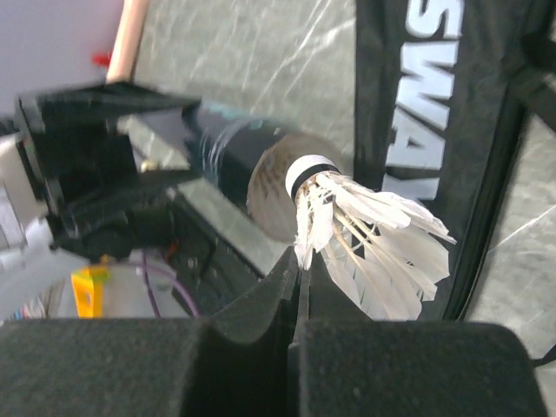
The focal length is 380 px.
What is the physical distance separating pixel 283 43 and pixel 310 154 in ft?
0.88

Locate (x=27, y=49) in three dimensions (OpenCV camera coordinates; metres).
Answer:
(-0.375, -0.239, 0.604)

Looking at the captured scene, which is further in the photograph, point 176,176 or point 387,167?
point 176,176

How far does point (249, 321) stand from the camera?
0.253ft

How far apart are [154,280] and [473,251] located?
18.51 inches

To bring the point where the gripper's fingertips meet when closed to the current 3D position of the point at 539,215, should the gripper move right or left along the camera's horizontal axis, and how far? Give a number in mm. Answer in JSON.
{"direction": "right", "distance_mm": 175}

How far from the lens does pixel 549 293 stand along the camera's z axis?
24.3 cm

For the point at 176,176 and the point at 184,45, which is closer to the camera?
the point at 176,176

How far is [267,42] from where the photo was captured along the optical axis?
43.9cm

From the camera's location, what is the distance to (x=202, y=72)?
52.5 centimetres

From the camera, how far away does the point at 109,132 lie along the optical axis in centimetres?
35.3

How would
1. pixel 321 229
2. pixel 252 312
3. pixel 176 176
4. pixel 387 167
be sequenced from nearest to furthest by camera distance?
pixel 252 312, pixel 321 229, pixel 387 167, pixel 176 176

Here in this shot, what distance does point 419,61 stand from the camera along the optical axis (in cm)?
30.6

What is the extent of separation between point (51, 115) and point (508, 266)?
1.129 feet

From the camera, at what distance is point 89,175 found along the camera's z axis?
33.6 cm

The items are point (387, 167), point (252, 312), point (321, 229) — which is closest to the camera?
point (252, 312)

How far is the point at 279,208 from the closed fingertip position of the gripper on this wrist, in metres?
0.07

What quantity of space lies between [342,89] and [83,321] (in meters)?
0.36

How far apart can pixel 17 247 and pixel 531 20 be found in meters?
0.38

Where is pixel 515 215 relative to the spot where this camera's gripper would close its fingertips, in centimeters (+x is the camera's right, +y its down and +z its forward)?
(16.4, -1.3, 10.9)

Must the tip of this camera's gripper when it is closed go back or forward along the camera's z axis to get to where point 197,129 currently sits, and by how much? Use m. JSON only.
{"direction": "forward", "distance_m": 0.135}

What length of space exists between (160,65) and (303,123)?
0.32m

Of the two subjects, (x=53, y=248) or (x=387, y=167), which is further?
(x=53, y=248)

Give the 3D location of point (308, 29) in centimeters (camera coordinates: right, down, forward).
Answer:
(3.3, -19.0, 39.6)

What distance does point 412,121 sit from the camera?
0.31 m

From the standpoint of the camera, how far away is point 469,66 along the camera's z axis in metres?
0.28

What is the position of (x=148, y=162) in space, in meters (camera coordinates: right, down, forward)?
(-0.200, -0.071, 0.613)
